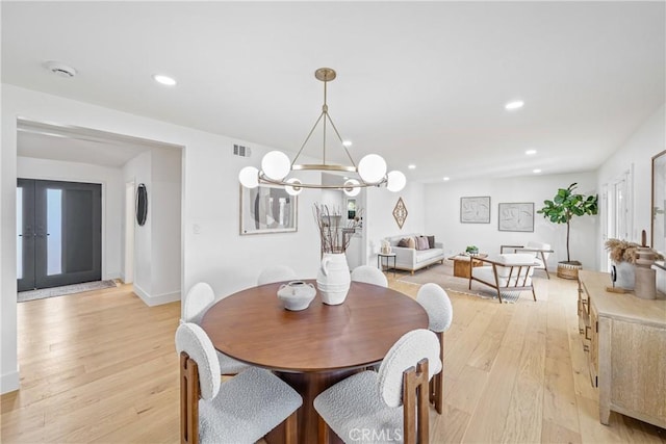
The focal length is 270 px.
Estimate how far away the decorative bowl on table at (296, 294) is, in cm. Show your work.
Endpoints: (276, 293), (316, 293)
Real size ≈ 24.7 cm
Apparent size = 316 - 276 = 40 px
Distance from the camera = focal length × real size / apparent size = 270 × 24.7 / 40 = 166.7 cm
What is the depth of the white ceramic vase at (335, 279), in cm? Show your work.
Endpoints: (331, 253), (334, 305)
Real size ≈ 34.4 cm
Apparent size = √((334 - 331)² + (305 - 253)²) = 52 px
Distance from the camera = focal length × real size / apparent size = 270 × 34.4 / 52 = 178.6 cm
